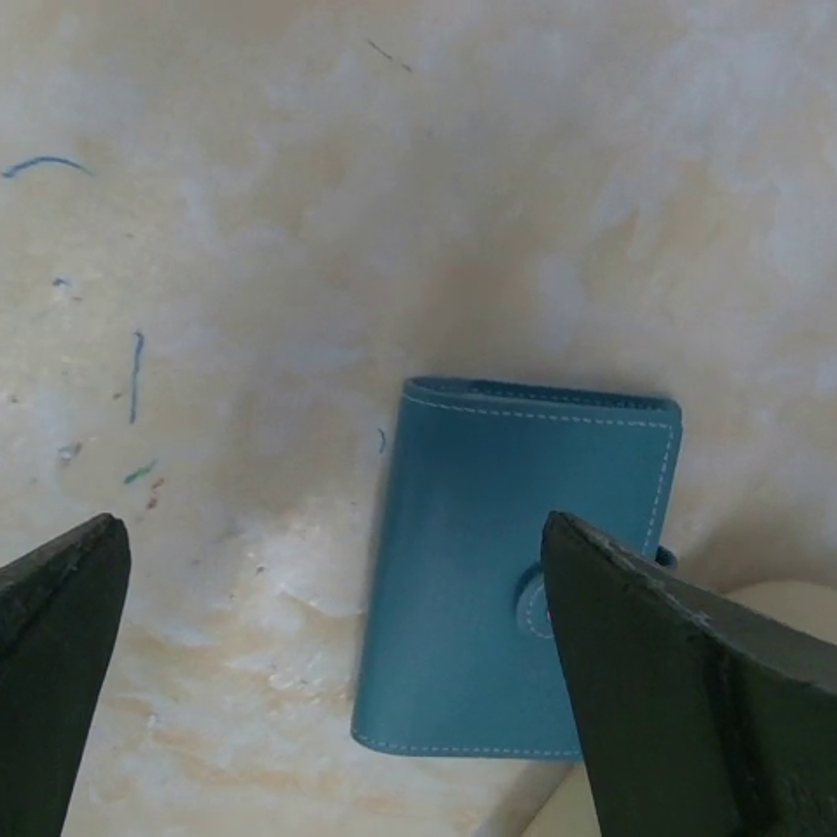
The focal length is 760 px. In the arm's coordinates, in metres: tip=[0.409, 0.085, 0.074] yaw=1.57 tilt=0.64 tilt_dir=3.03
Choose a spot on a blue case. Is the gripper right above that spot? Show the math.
Blue case: at (515, 452)
Where the gripper would land: (320, 451)
Error right in the picture ≈ 0.049 m
Error up in the picture ≈ 0.003 m
Picture right, in the arm's axes = (cos(yaw), sin(yaw)) = (cos(1.57), sin(1.57)) = (0.001, 1.000)
Picture up, in the arm's axes = (-sin(yaw), cos(yaw)) = (-1.000, 0.001)
Move = error right × picture right + error up × picture up = 0.049 × (0.001, 1.000) + 0.003 × (-1.000, 0.001) = (-0.003, 0.049) m
Target = tip + move = (0.409, 0.085) + (-0.003, 0.049) = (0.406, 0.134) m
Distance to move = √((-0.003)² + 0.049²) = 0.049 m
Lined up (within 0.02 m)? 0.049 ≥ 0.02, so no
